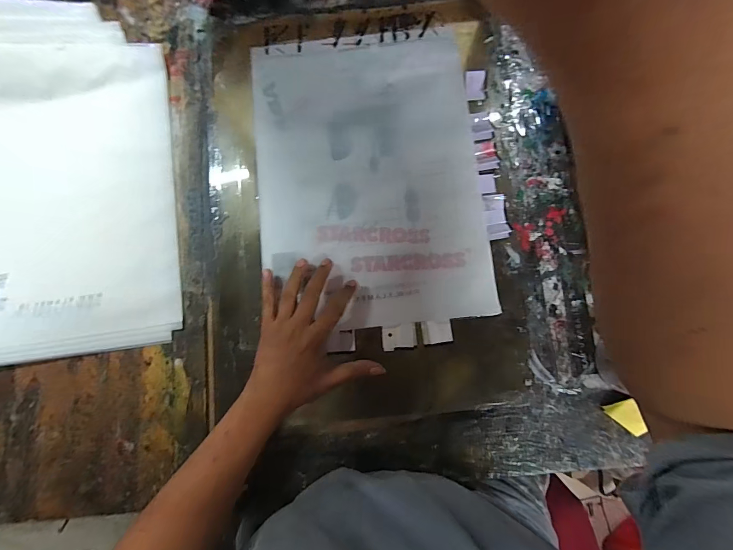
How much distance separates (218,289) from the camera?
46.6cm

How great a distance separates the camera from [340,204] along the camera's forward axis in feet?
1.576

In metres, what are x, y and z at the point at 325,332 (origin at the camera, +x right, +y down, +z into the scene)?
(-0.048, 0.068, 0.418)

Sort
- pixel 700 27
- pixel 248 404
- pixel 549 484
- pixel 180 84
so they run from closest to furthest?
pixel 700 27, pixel 248 404, pixel 180 84, pixel 549 484

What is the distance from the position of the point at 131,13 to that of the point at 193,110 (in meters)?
0.198

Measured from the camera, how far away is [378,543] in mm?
285

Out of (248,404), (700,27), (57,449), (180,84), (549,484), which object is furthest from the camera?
(549,484)

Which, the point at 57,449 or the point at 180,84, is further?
the point at 180,84

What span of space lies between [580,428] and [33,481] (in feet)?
2.200

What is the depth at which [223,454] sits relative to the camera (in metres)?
0.364

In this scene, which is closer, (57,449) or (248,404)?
(248,404)

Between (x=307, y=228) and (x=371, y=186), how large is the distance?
0.340 feet

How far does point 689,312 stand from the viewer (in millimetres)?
119

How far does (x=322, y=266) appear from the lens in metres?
0.449

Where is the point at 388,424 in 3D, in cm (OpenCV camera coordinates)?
(2.7, 18.6, 44.1)

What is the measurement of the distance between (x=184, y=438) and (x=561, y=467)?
459 millimetres

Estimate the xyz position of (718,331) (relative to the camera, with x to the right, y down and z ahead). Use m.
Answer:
(0.120, 0.019, 0.120)

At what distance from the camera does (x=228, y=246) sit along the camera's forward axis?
0.474 meters

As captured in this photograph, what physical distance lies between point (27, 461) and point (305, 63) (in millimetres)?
636

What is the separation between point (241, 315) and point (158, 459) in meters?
0.199

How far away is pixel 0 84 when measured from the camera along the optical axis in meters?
0.488

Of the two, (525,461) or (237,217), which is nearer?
(525,461)

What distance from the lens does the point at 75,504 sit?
0.428 meters
